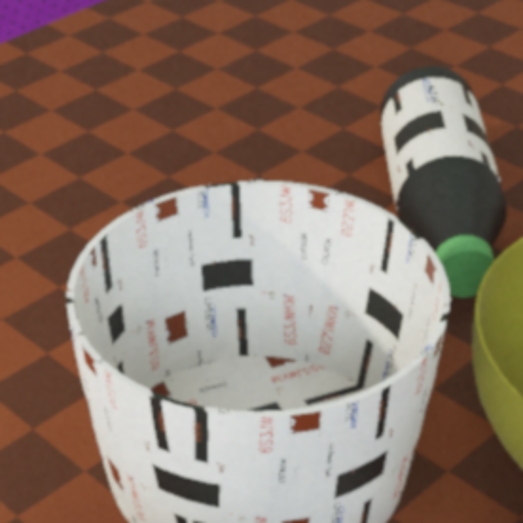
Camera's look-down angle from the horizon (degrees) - 37°
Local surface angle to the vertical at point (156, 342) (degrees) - 7°
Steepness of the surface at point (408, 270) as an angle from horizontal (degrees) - 86°
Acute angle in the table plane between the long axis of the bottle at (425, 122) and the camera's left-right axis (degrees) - 89°
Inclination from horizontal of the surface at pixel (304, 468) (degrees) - 85°
